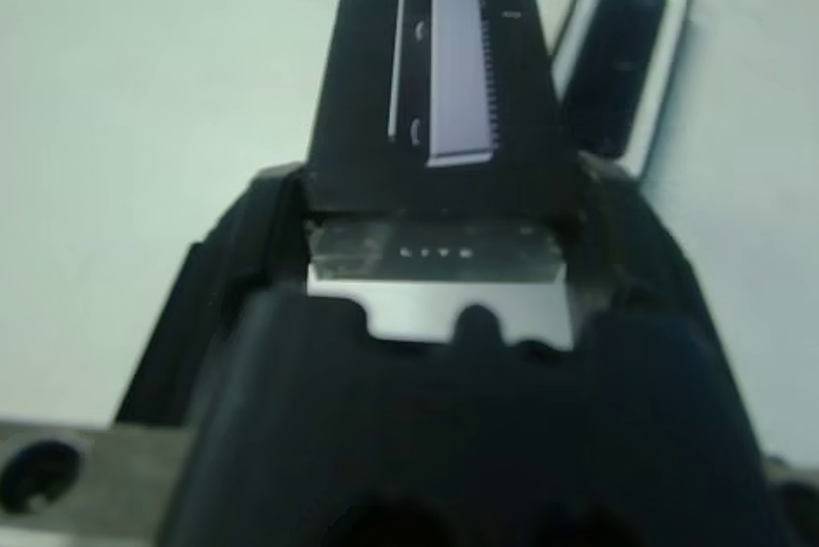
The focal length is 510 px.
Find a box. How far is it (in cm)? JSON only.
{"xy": [680, 30], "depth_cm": 22.2}
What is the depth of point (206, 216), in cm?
24.0
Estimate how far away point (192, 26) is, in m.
0.31
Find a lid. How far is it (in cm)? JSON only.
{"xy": [440, 81], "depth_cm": 11.6}
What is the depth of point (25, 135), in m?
0.29
